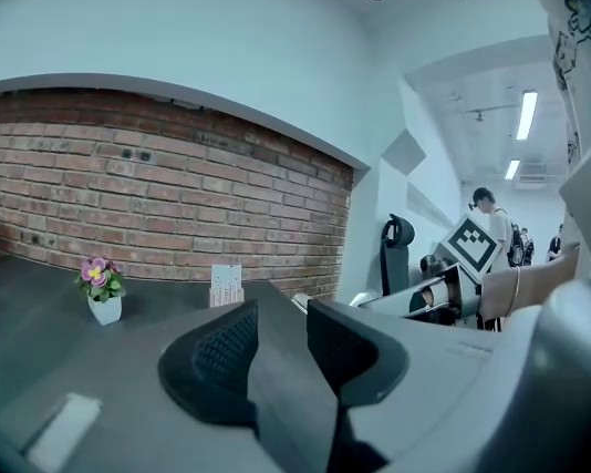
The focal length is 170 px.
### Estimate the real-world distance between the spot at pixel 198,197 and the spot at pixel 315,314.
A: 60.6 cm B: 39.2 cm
A: 60.6 cm

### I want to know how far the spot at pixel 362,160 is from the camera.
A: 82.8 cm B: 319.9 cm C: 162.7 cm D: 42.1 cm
A: 82.8 cm

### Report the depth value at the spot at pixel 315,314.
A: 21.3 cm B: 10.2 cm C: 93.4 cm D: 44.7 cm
B: 10.2 cm

